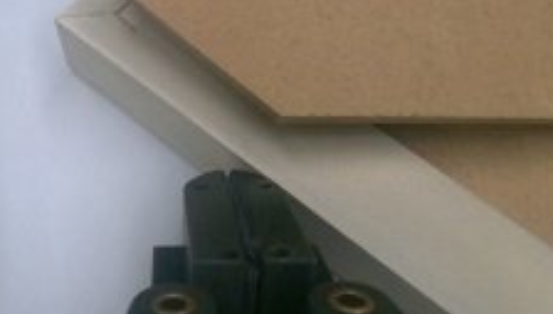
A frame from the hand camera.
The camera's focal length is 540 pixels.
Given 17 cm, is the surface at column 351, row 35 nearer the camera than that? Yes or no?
yes
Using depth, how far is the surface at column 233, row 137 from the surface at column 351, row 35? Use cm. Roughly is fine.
3 cm
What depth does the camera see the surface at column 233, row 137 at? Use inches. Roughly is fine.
4 in
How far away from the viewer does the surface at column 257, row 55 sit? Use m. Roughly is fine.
0.10 m
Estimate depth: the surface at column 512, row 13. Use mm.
133 mm
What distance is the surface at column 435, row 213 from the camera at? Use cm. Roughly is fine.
10 cm
